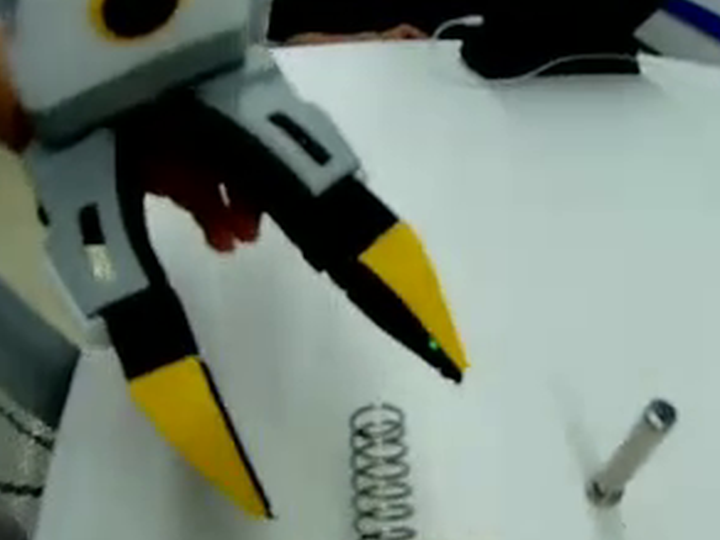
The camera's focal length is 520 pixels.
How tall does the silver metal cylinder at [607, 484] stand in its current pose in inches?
2
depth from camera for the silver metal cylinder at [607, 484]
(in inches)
7
